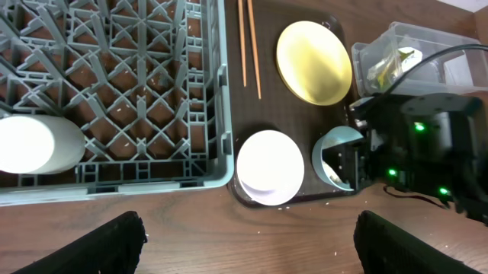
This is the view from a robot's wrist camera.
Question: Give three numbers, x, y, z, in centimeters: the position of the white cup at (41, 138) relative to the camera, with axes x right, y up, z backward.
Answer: (-20.5, -0.1, -24.5)

